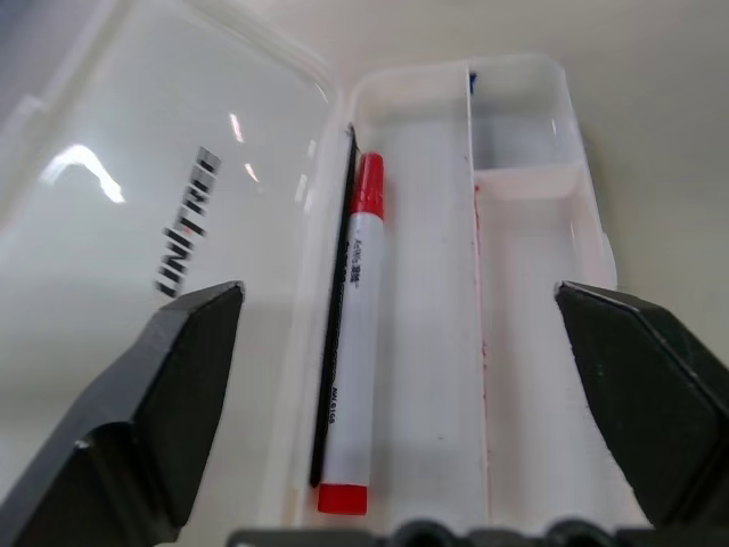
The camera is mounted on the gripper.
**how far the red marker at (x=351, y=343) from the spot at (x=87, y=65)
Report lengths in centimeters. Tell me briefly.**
It comes to 11.5 cm.

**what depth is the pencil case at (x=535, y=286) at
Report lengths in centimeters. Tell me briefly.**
The depth is 14.7 cm.

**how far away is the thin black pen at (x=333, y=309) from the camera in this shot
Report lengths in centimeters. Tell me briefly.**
14.7 cm.

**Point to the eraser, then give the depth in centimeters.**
This photo doesn't show any eraser.

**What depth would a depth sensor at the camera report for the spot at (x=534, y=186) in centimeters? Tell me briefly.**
16.1 cm.

